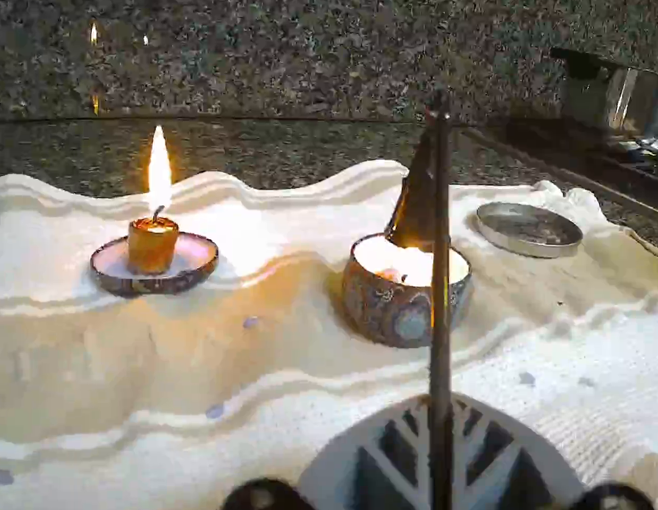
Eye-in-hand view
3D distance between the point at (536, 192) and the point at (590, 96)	239 millimetres
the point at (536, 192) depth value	445 millimetres
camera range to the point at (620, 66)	535 millimetres
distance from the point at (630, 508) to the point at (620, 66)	612 millimetres
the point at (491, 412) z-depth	106 millimetres
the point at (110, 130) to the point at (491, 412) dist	520 millimetres
